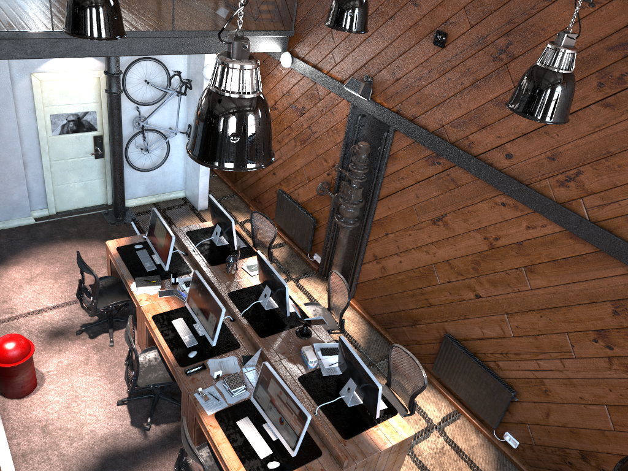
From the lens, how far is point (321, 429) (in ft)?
16.4

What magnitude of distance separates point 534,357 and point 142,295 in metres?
4.32

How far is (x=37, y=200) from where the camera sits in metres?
8.36

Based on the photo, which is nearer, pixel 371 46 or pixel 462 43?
pixel 462 43

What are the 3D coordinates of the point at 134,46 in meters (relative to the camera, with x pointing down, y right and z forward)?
(-2.29, -2.18, 6.58)

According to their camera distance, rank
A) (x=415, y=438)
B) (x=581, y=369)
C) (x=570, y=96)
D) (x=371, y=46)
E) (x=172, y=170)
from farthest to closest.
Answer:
(x=172, y=170) → (x=371, y=46) → (x=415, y=438) → (x=581, y=369) → (x=570, y=96)

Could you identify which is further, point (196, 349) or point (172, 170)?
point (172, 170)

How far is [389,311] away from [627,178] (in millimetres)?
3537

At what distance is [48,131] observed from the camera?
7.91 m

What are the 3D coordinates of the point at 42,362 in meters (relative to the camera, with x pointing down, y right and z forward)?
(1.43, -3.07, 6.16)

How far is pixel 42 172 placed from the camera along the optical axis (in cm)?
817

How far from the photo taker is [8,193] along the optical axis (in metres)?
7.89

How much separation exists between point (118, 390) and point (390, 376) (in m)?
3.00

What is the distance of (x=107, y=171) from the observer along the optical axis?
28.7 feet

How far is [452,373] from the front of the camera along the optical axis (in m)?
6.41

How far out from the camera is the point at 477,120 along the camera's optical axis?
5489 millimetres

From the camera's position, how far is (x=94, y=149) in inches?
332

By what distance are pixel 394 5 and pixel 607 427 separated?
4.82 meters

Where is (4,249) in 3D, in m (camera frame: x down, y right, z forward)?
(0.20, -4.38, 7.69)

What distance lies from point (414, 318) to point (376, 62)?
318 centimetres

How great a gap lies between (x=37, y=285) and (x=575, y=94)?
21.9 feet

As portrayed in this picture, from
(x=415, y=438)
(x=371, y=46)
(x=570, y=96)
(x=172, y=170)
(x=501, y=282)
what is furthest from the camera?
(x=172, y=170)

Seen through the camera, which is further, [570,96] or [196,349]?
[196,349]
